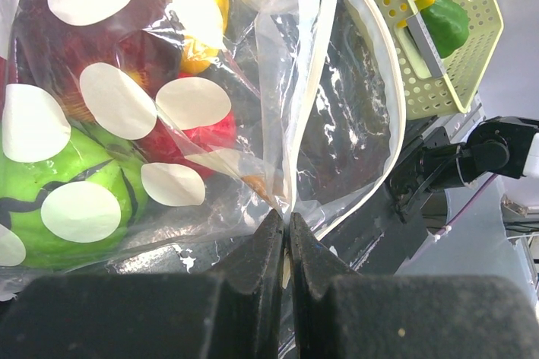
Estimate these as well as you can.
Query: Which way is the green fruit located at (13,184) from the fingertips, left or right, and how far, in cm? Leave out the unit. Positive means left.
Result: +10.9
